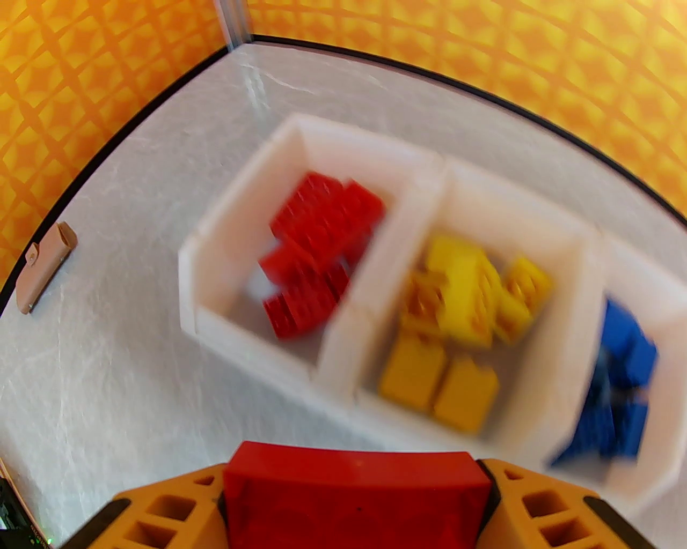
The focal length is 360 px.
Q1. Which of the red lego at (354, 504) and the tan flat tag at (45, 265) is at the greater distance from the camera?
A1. The tan flat tag is the farther one.

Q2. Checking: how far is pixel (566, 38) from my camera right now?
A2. Estimated at 9.7 in.

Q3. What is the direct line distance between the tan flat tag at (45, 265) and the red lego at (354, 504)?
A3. Looks like 17.0 in.

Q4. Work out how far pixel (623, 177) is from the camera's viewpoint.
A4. Roughly 12.6 in from the viewpoint.

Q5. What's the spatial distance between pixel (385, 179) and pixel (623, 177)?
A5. Somewhere around 12.7 in.

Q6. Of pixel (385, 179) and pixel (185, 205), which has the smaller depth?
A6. Pixel (385, 179).

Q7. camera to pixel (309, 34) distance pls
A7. The camera is 17.3 in from pixel (309, 34).

